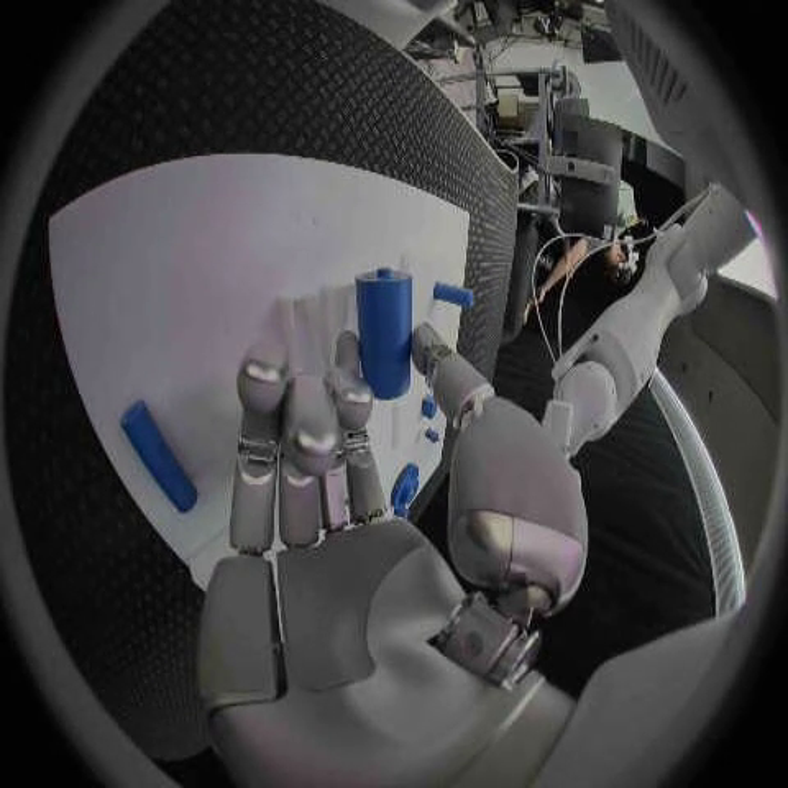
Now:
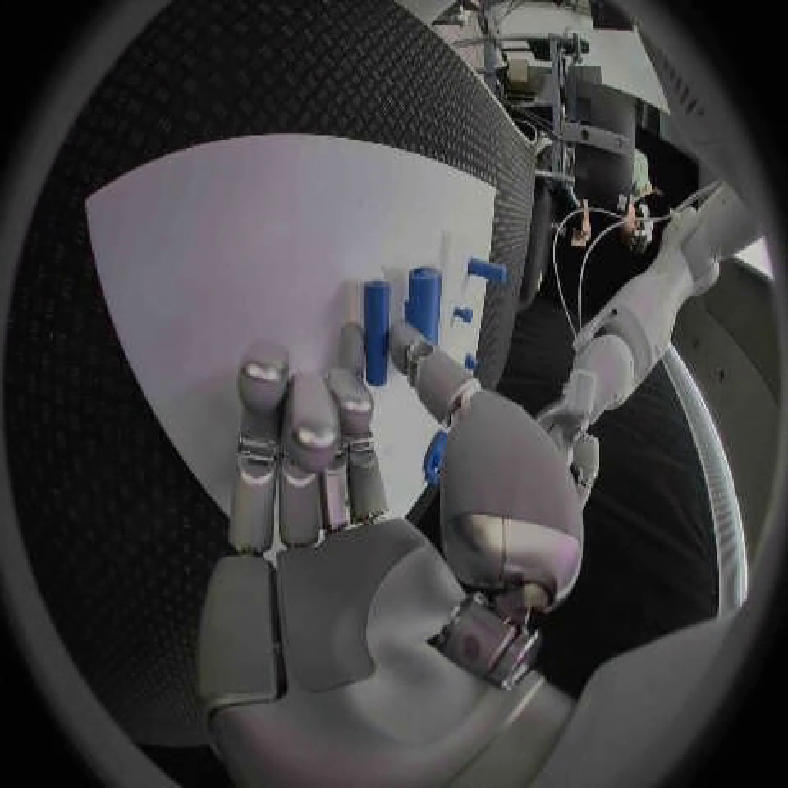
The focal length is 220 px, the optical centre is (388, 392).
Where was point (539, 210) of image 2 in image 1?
[525, 244]
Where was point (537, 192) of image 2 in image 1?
[523, 225]
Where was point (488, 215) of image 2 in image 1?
[461, 241]
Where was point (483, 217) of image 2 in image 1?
[456, 243]
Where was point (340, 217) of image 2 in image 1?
[282, 236]
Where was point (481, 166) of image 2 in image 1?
[455, 191]
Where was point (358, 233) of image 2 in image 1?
[302, 253]
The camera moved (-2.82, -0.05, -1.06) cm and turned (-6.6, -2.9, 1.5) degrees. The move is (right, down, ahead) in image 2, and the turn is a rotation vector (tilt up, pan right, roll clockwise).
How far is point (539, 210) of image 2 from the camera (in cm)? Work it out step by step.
Match in image 1: (525, 244)
Lens distortion: too large to triangulate
Depth ≈ 97.9 cm
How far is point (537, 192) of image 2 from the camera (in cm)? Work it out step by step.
Match in image 1: (523, 225)
Lens distortion: too large to triangulate
Depth ≈ 93.8 cm
